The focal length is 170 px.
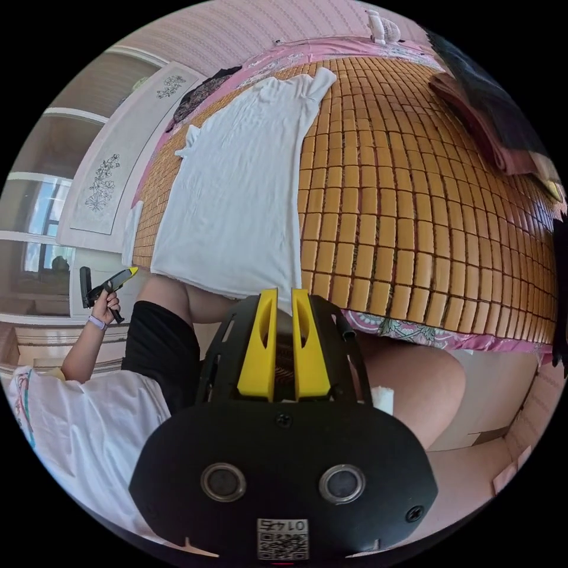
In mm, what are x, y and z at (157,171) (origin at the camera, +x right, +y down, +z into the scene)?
(-673, -621, 592)

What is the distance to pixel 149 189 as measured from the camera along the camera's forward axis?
1.999 ft

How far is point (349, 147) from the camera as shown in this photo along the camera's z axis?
18.6 centimetres

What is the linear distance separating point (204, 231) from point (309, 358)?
34.2 cm

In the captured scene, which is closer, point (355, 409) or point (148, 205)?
point (355, 409)

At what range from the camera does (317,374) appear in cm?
6.4

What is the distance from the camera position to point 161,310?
1.184 ft

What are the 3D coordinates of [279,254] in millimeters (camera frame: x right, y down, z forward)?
(-7, -49, 232)

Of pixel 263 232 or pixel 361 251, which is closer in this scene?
pixel 361 251

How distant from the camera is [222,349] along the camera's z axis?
2.90 inches

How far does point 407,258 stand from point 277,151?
281mm

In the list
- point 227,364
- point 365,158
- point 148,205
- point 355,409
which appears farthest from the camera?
point 148,205

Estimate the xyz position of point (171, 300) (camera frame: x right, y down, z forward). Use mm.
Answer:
(-326, 31, 413)

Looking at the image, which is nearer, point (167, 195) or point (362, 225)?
point (362, 225)

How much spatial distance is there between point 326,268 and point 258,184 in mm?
195

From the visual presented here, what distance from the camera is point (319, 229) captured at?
208 millimetres

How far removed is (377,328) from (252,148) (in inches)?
15.99

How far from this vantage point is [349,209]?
18.9 centimetres

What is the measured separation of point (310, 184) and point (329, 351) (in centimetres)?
23.5

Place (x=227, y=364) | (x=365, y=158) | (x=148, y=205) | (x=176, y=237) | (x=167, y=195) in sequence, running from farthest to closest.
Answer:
(x=148, y=205), (x=167, y=195), (x=176, y=237), (x=365, y=158), (x=227, y=364)

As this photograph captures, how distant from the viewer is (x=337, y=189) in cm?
19.6

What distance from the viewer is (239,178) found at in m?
0.28

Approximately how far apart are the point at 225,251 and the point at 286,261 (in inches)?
4.94
